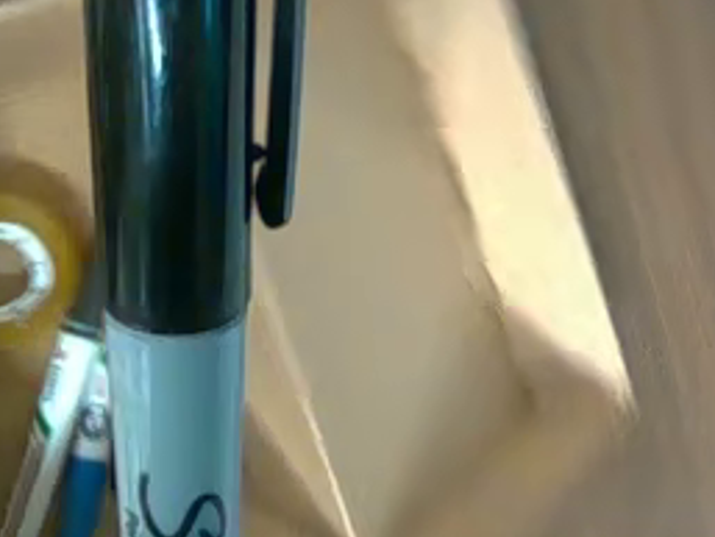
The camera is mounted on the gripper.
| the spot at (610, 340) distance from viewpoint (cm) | 37.5 |
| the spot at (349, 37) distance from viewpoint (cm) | 34.2 |
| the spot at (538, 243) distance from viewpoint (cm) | 37.2 |
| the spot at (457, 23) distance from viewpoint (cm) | 35.7 |
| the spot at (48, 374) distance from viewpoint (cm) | 32.9 |
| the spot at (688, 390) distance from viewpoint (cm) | 45.0 |
